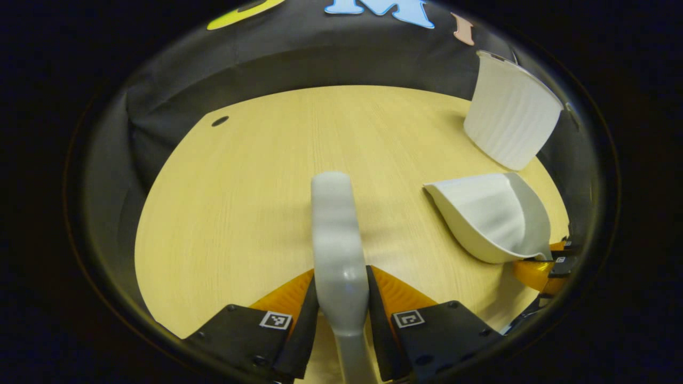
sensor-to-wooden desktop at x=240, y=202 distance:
214 millimetres
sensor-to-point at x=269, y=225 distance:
195 millimetres
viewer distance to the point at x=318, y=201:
125 millimetres
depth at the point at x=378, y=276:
107 millimetres
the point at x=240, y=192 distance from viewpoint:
225 millimetres
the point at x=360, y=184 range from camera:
229 millimetres
